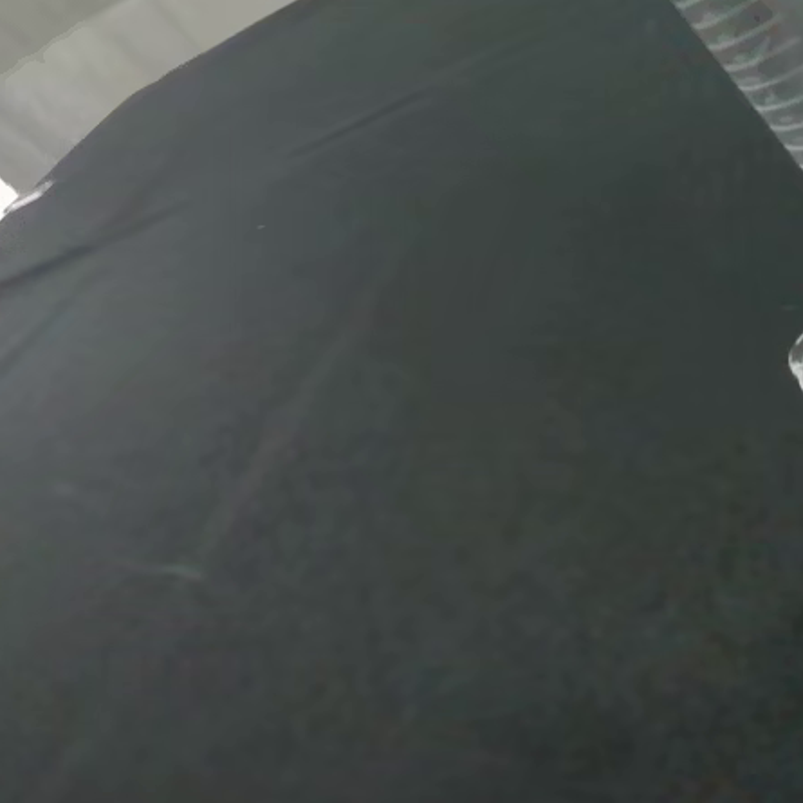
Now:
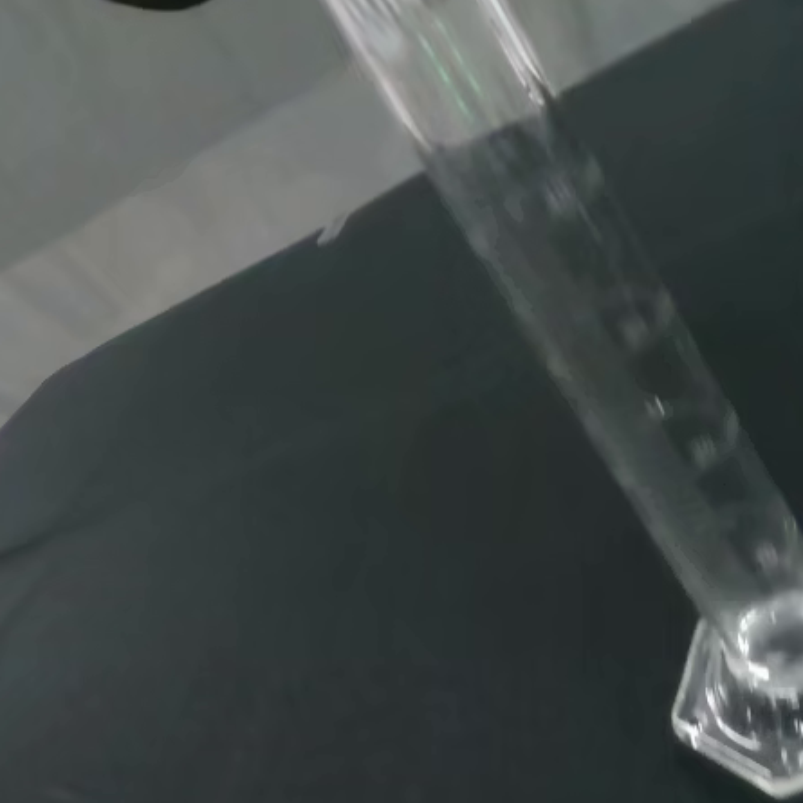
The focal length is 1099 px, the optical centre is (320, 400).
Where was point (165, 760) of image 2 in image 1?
[191, 458]
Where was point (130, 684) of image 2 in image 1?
[164, 383]
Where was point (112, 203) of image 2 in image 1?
out of view
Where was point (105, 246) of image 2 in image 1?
out of view
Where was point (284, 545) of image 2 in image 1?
[355, 234]
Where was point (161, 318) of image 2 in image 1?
[245, 34]
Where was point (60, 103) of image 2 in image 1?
out of view
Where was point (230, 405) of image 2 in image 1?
[309, 103]
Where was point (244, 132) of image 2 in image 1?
out of view
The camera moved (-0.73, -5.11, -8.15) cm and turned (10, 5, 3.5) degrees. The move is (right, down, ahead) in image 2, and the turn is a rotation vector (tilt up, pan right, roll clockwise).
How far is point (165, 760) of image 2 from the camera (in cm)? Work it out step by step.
In image 1: (191, 458)
Lens distortion: small
With the camera's turn undone = (191, 458) rotated by (-10, -5, -3.5) degrees = (98, 668)
Shift in y = 668 - 760 = -92 px
Pixels from centre = 668 - 400 = 268 px
Depth = (focal length · move down - pixels from centre · move ahead) / shift = (1099 · (-5.11) - 268 · (-8.15)) / (-92) = (-5615.89 - (-2184.2)) / (-92) = -3431.69 / (-92) = 37.3 cm
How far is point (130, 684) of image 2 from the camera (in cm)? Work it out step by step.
In image 1: (164, 383)
Lens distortion: small
With the camera's turn undone = (164, 383) rotated by (-10, -5, -3.5) degrees = (67, 591)
Shift in y = 591 - 684 = -93 px
Pixels from centre = 591 - 400 = 191 px
Depth = (focal length · move down - pixels from centre · move ahead) / shift = (1099 · (-5.11) - 191 · (-8.15)) / (-93) = (-5615.89 - (-1556.65)) / (-93) = -4059.24 / (-93) = 43.6 cm
